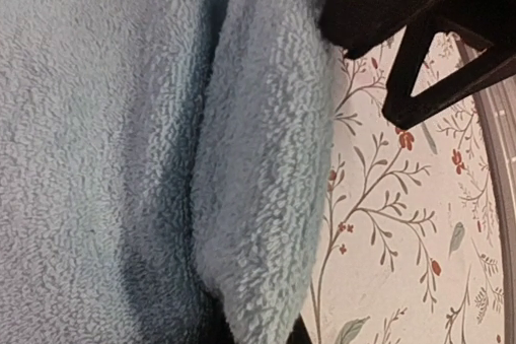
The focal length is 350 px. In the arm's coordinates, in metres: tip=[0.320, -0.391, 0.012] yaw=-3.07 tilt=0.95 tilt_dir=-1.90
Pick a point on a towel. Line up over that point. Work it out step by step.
Towel: at (135, 105)
Going straight down, the gripper lands at: (246, 313)
Error right in the image ≈ -0.043 m
Error up in the image ≈ 0.062 m
Image right, in the arm's axes = (cos(yaw), sin(yaw)) = (cos(-3.07), sin(-3.07)) = (-0.997, -0.072)
Image up, in the arm's axes = (-sin(yaw), cos(yaw)) = (0.072, -0.997)
Move = error right · image right + error up · image up = -0.043 · (-0.997, -0.072) + 0.062 · (0.072, -0.997) = (0.047, -0.059) m
Target = tip + move = (0.320, -0.391) + (0.047, -0.059) = (0.367, -0.450) m
Length of the move = √(0.047² + (-0.059)²) = 0.075 m
Lined up before moving (within 0.02 m)? 0.075 ≥ 0.02, so no
